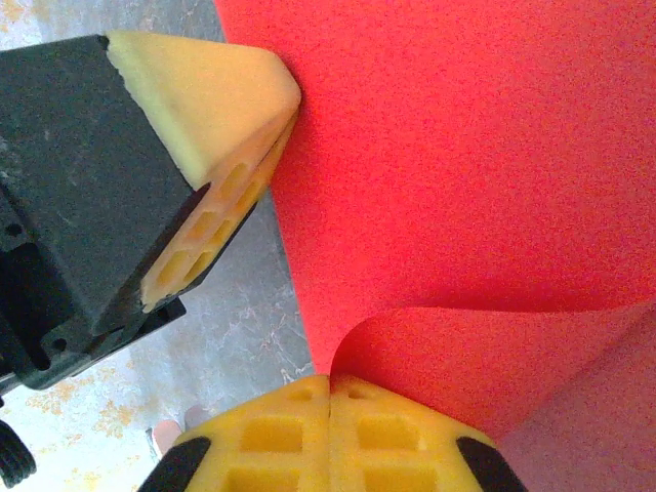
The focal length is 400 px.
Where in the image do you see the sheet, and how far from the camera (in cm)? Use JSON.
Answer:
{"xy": [462, 154], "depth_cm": 6.9}

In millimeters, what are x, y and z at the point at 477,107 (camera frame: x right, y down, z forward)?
(23, -22, 65)

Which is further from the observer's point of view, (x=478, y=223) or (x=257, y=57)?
(x=257, y=57)

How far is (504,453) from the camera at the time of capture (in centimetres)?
7.5

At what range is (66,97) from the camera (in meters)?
0.07

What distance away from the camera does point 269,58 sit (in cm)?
9.4

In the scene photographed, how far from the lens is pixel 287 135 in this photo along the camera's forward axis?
10.4 centimetres

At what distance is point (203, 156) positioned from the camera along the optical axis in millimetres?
76

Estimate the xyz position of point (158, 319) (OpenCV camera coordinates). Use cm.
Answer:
(-5.8, 2.6, 13.3)

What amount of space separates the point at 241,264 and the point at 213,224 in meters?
0.06

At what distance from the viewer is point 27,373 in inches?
3.23

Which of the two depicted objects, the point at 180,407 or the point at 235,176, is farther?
the point at 180,407

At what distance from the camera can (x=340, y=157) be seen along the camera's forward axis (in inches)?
3.66

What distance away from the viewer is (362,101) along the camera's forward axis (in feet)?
0.28

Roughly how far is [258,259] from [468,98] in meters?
0.10

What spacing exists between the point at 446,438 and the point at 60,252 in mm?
76

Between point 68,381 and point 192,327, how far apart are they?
0.43m

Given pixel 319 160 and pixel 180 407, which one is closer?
pixel 319 160
